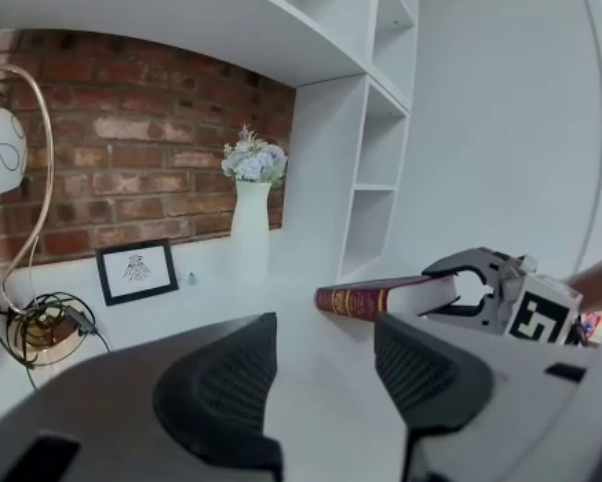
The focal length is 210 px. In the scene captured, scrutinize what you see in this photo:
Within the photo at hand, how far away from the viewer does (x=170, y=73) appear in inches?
13.67

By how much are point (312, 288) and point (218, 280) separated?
0.228m

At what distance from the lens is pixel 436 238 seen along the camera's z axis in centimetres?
84.1

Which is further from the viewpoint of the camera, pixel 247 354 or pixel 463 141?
pixel 463 141

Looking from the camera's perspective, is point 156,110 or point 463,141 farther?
point 463,141

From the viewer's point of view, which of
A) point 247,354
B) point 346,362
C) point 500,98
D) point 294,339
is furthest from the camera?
point 500,98

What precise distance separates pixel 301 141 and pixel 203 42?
331 millimetres

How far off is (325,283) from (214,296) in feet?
0.906

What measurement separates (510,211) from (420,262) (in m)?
0.464

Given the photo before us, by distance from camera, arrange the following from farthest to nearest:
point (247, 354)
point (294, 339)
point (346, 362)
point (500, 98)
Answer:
1. point (500, 98)
2. point (294, 339)
3. point (346, 362)
4. point (247, 354)

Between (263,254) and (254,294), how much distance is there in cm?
9.6

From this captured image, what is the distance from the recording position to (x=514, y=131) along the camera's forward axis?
49.6 centimetres

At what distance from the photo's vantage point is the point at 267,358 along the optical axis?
97mm

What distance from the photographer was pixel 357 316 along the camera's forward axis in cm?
27.0

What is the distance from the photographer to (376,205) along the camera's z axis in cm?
68.8

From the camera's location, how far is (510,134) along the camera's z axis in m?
0.511

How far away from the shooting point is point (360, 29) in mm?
302

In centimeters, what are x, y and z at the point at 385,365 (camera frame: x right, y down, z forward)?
(3.8, 6.1, 8.9)

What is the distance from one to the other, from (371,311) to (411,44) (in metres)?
0.799

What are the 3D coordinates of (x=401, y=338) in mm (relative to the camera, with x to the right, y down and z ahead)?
(40, 41, 76)

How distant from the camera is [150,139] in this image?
0.388 metres

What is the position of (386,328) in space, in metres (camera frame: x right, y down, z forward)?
(0.038, 0.041, 0.088)

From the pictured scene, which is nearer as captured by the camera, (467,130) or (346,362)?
(346,362)
